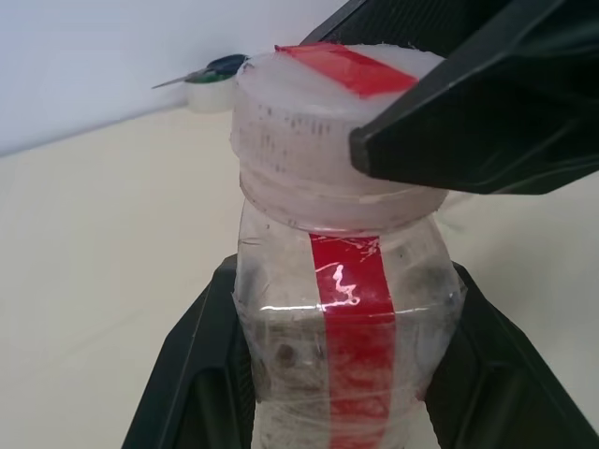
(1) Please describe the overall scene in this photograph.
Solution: Black gripper fingers surround a clear container that has a white cap and a red stripe. Behind it is a pale, cream-coloured surface with a few small items near a white wall.
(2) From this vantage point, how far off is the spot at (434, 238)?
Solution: Roughly 68 mm from the viewpoint.
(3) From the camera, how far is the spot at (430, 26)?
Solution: It's about 76 mm away.
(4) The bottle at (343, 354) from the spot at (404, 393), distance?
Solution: Estimated: 17 mm.
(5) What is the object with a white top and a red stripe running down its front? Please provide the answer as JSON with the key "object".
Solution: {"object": "bottle"}
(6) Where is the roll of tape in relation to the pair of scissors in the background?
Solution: The roll of tape is underneath the scissors.
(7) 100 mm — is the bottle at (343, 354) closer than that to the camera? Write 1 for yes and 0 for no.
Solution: 1
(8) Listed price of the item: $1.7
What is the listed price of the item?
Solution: $1.7
